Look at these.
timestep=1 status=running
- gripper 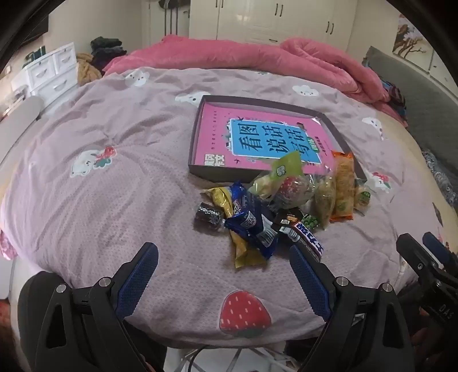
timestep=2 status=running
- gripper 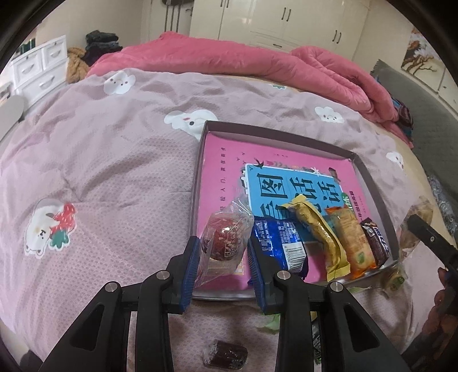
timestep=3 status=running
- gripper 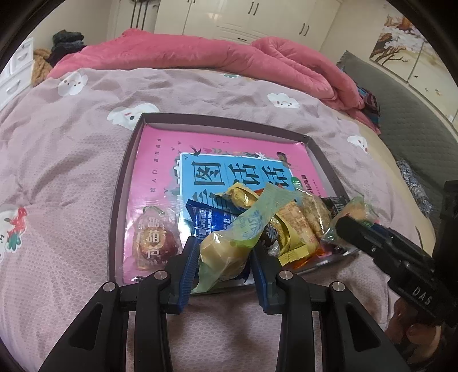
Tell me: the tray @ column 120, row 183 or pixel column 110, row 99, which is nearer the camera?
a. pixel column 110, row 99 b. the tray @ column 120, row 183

b.

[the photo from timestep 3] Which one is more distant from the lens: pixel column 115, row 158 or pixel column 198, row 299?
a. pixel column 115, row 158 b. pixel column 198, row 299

a.

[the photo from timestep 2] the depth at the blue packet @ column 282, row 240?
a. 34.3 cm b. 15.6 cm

b.

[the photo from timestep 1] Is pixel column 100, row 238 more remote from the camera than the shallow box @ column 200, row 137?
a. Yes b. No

b.

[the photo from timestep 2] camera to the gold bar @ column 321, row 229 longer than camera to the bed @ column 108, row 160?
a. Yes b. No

b.

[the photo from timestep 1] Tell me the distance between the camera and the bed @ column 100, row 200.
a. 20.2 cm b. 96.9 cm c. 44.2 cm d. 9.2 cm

a.

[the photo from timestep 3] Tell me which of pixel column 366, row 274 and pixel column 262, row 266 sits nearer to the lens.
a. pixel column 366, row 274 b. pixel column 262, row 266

b.

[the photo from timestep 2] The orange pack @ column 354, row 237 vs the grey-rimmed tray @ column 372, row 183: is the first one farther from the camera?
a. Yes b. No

b.

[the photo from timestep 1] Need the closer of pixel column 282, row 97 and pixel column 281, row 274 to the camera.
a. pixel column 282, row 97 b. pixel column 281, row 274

b.

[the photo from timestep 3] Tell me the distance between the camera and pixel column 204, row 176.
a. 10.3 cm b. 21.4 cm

b.

